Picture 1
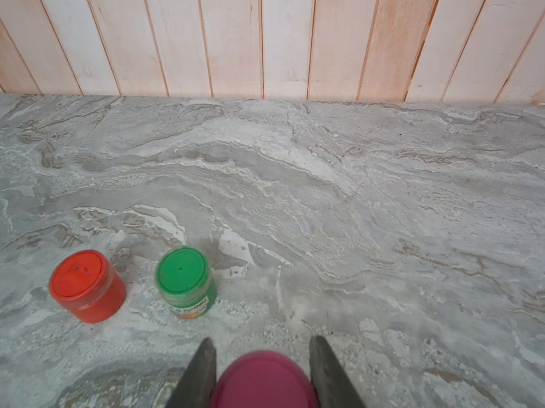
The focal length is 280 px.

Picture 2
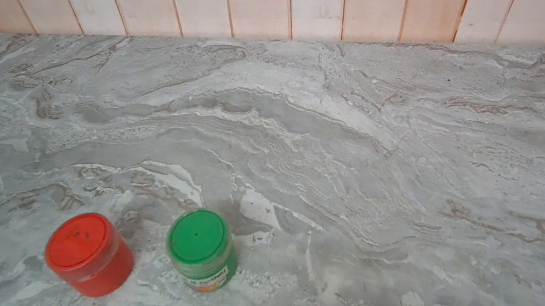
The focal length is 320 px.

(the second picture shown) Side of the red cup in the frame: left.
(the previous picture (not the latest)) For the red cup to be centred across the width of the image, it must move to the right.
